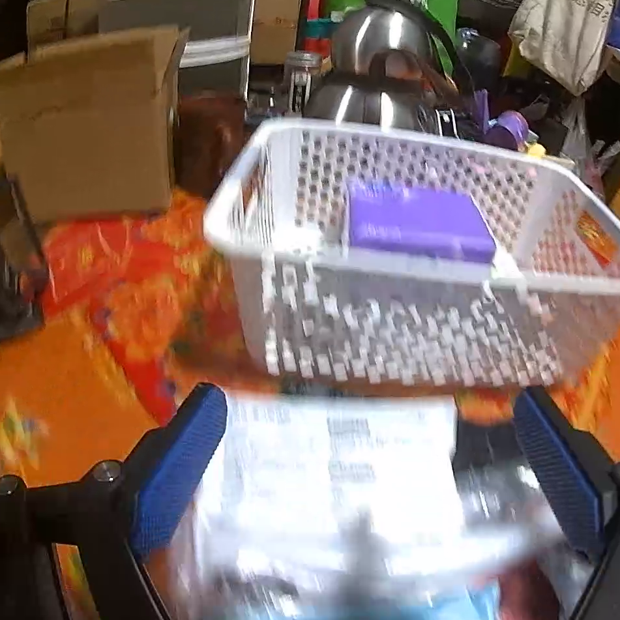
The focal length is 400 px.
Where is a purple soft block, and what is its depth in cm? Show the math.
Pixel: (420, 224)
Endpoints: (348, 214), (489, 230)
Size in the image = sqrt((489 - 348)^2 + (230 - 214)^2) = 142 px
Real size ≈ 11.7 cm
Distance from the camera = focal length * real size / size in the image = 400 * 11.7 / 142 = 33.0 cm
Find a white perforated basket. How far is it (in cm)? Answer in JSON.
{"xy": [433, 322], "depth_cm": 22.2}
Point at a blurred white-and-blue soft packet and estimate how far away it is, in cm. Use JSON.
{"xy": [341, 491], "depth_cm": 19.0}
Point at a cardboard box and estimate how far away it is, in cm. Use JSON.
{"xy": [87, 126], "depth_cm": 31.3}
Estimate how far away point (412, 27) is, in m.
0.381
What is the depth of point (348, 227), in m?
0.305
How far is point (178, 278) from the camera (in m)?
0.335
